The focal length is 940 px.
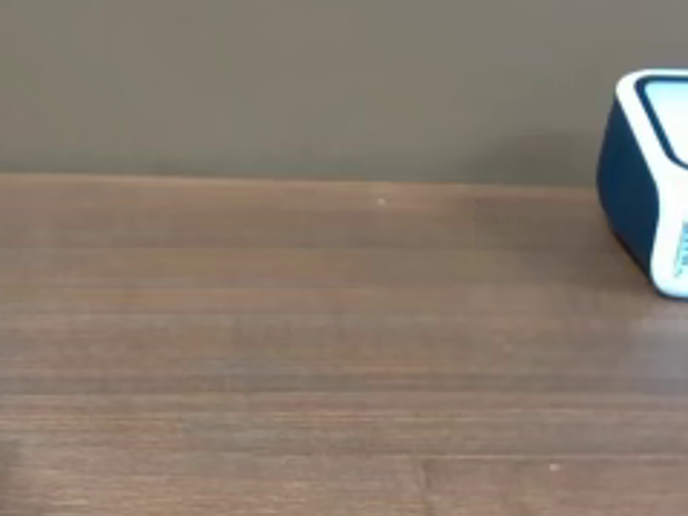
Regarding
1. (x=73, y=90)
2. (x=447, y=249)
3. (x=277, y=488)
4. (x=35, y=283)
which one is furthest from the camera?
(x=73, y=90)

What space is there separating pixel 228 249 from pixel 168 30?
6.20 inches

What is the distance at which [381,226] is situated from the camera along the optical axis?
0.573 meters

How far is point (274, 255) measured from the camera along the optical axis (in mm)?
528

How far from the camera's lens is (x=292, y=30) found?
23.48 inches

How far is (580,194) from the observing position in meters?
0.634

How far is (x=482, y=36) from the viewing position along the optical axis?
24.03 inches

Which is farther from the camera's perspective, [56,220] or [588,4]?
[588,4]

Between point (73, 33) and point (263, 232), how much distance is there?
0.181 metres

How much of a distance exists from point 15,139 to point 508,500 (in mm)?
409

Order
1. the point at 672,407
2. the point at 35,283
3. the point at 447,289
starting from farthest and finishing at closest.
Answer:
1. the point at 447,289
2. the point at 35,283
3. the point at 672,407

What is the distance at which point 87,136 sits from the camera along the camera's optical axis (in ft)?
2.017

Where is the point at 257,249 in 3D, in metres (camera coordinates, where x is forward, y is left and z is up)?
(0.533, 0.051, 0.005)

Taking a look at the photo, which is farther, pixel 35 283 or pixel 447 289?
pixel 447 289

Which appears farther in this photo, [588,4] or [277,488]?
[588,4]

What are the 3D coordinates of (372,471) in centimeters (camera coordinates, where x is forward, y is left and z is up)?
(37.6, -1.0, -8.5)

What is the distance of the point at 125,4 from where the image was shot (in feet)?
1.893

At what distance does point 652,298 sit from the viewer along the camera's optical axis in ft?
1.715

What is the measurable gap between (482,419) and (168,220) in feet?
0.764

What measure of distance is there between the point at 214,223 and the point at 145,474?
222 millimetres

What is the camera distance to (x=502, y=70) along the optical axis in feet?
2.044

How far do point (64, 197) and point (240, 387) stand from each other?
0.732ft

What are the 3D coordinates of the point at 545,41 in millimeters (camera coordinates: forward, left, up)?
(617, -122, 134)
